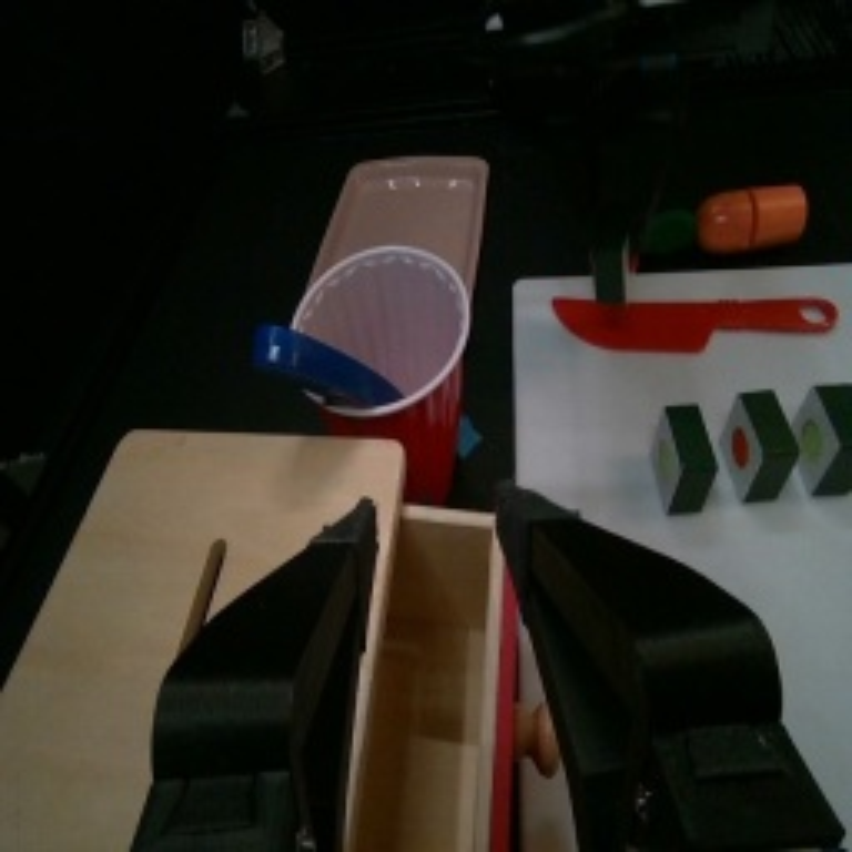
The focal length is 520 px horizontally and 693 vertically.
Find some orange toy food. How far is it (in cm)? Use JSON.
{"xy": [757, 217], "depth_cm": 37.9}
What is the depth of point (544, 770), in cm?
20.2
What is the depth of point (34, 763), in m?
0.173
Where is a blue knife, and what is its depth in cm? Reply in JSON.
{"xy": [294, 351], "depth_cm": 19.4}
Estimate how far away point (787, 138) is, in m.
0.471
